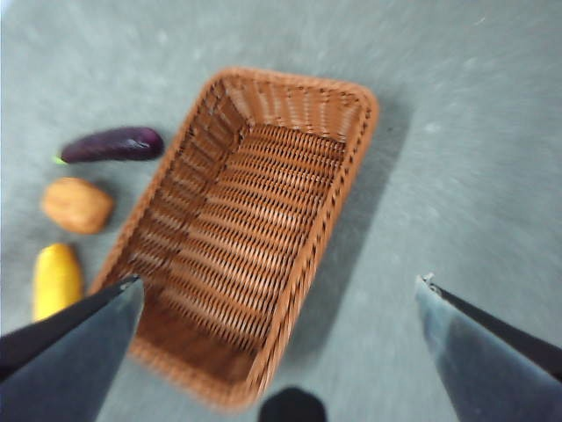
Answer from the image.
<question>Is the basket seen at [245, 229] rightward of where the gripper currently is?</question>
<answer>no</answer>
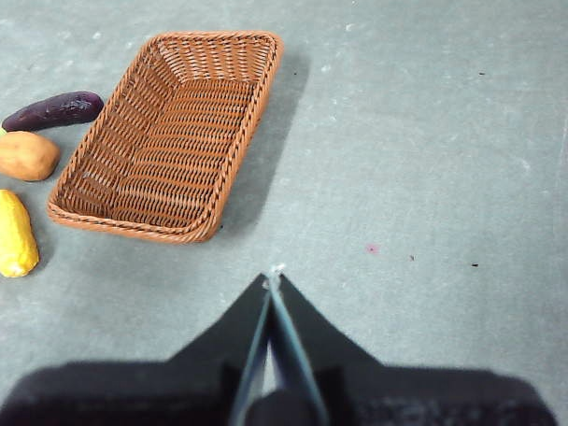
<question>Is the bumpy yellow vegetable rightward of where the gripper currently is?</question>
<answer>no</answer>
